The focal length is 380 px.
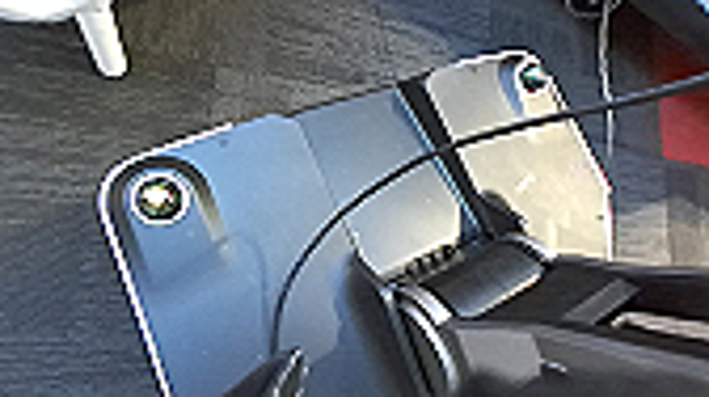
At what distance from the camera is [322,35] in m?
0.82

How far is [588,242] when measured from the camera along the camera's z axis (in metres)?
0.57

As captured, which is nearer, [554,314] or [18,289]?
[554,314]

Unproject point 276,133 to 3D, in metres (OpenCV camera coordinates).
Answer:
(-0.089, -0.092, 0.460)

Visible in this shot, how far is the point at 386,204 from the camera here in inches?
20.26

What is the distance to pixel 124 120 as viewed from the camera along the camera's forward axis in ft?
2.17

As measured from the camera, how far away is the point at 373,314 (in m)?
0.44

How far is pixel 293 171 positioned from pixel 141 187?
0.535 feet

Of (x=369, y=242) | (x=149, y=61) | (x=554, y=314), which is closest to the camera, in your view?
(x=554, y=314)

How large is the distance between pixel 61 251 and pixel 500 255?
65.8cm

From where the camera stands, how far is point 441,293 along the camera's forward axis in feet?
1.28

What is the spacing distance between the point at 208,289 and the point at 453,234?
0.32 m

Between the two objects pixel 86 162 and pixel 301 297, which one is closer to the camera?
pixel 301 297

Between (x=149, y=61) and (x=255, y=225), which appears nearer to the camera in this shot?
(x=255, y=225)

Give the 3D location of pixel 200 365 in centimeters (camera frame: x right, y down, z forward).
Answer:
(-15.1, 15.8, 38.1)

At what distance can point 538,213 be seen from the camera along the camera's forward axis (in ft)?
1.81

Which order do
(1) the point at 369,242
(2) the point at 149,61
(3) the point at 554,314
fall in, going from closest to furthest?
(3) the point at 554,314, (1) the point at 369,242, (2) the point at 149,61

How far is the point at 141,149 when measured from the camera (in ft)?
2.17

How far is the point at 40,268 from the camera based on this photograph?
59.3cm

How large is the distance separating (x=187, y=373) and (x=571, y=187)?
58.1 cm

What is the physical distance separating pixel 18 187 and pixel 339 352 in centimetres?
57.5

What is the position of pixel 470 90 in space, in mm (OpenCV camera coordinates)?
(182, -178, 567)

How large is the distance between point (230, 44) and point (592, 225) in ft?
2.37
